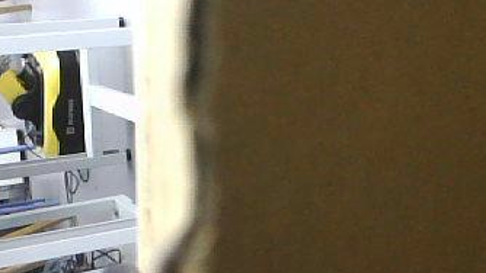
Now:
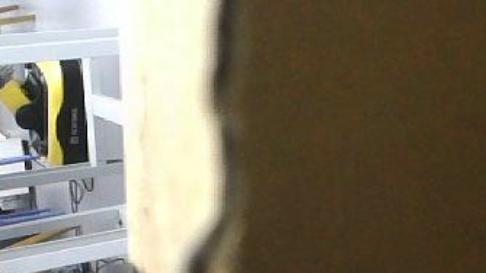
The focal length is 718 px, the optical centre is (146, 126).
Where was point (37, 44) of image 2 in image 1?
[35, 34]
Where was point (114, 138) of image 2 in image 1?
[111, 129]
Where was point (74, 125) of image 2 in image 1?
[71, 116]
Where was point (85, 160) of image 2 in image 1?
[81, 151]
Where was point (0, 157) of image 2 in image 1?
out of view
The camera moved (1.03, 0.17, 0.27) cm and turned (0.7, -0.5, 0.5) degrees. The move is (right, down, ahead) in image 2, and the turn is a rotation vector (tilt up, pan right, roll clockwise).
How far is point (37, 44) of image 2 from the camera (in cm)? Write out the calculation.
Match in image 1: (35, 34)
Lens distortion: small
Corrected for the turn = (35, 34) rotated by (-0.7, 0.5, -0.5) degrees = (41, 44)
Disparity in x = 41 - 37 = 4 px, too small to triangulate
Estimated depth ~ 193.0 cm
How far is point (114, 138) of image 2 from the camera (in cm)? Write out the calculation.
Match in image 1: (111, 129)
Lens distortion: small
Corrected for the turn = (111, 129) rotated by (-0.7, 0.5, -0.5) degrees = (117, 138)
Disparity in x = 117 - 114 = 3 px, too small to triangulate
Estimated depth ~ 330.7 cm
